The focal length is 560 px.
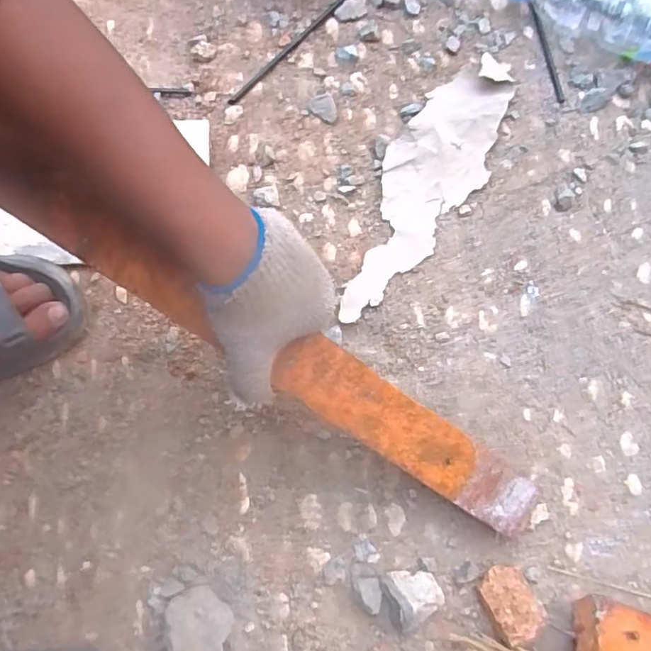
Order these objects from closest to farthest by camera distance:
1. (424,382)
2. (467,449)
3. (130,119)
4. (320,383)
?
(130,119) < (320,383) < (467,449) < (424,382)

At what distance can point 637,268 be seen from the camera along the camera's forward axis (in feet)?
1.947

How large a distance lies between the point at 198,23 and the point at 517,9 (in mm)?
373

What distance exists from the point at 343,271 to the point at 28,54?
0.366 meters

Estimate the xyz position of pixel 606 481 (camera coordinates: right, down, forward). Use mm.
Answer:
(274, 152, 552)

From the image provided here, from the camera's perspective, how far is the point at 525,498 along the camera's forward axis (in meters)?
0.514

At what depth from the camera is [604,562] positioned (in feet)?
1.766

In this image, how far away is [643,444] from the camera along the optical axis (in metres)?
0.560

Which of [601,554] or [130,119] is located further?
[601,554]

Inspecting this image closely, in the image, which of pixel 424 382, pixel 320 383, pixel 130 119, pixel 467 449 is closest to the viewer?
pixel 130 119

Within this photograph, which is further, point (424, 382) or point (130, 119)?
point (424, 382)

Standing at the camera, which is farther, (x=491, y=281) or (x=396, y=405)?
(x=491, y=281)

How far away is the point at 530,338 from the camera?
1.883 ft

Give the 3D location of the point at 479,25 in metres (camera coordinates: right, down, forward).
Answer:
(0.178, -0.347, 0.642)

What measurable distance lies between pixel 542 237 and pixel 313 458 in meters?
0.333

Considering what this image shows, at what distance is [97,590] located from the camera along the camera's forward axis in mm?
509

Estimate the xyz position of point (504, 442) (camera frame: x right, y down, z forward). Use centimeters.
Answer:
(17.6, 11.5, 55.6)

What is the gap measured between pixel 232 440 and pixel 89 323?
0.620 feet

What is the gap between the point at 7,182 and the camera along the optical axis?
0.375m

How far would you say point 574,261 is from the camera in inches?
23.26

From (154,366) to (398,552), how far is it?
0.297 meters

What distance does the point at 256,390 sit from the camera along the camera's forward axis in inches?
16.33

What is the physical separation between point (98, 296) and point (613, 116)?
59.6cm
